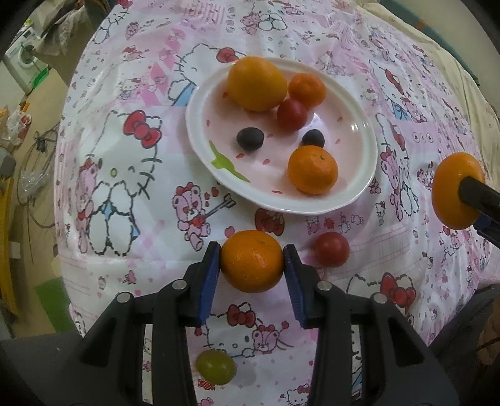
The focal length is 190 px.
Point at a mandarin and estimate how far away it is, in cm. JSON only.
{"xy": [252, 261], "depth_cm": 10.3}
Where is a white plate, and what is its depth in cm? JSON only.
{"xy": [343, 187], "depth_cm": 16.3}
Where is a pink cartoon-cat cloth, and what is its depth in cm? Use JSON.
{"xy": [125, 219], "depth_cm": 12.8}
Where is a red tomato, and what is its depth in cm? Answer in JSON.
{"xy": [332, 249], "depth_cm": 14.5}
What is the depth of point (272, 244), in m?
0.112
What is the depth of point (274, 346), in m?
0.127
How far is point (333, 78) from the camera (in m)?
0.222
